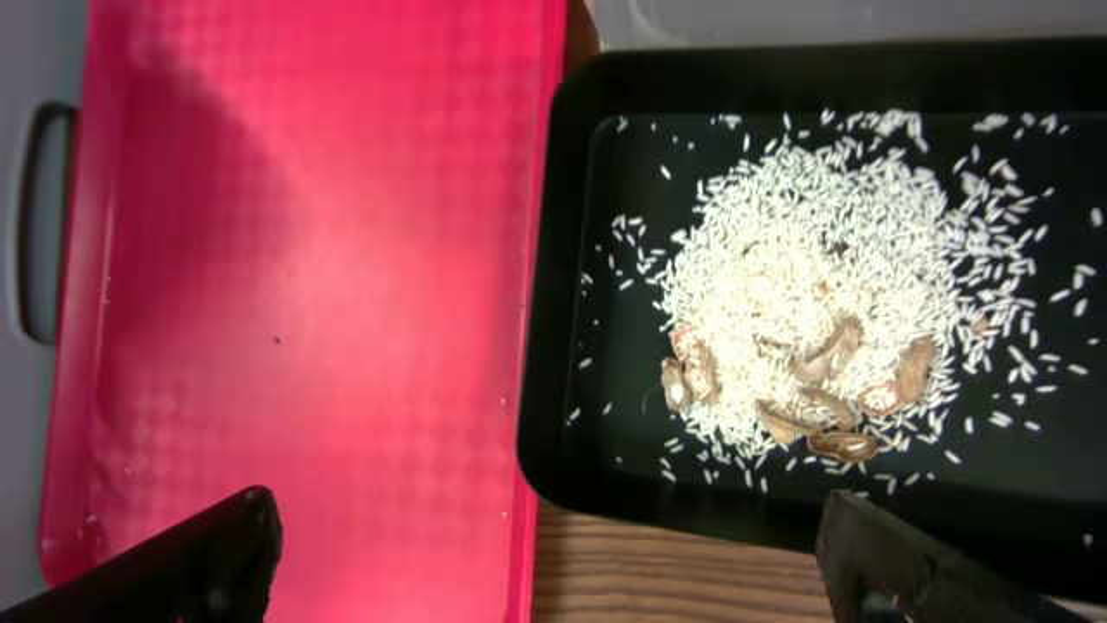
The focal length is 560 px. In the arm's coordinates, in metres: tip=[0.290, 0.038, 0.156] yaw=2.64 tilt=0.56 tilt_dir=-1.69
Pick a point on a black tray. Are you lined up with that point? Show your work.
Black tray: pixel (1012, 504)
Where the gripper would land: (632, 417)
Gap right in the picture ≈ 0.147 m
Gap up in the picture ≈ -0.029 m
Picture right, in the arm's axes = (cos(yaw), sin(yaw)) = (cos(2.64), sin(2.64)) = (-0.877, 0.481)
Picture up, in the arm's axes = (-sin(yaw), cos(yaw)) = (-0.481, -0.877)
Move = gap right × picture right + gap up × picture up = 0.147 × (-0.877, 0.481) + (-0.029) × (-0.481, -0.877) = (-0.115, 0.096) m
New position = tip + move = (0.290, 0.038) + (-0.115, 0.096) = (0.175, 0.134) m
Distance to move = √((-0.115)² + 0.096²) = 0.150 m
Lined up (within 0.02 m)? 0.150 ≥ 0.02, so no
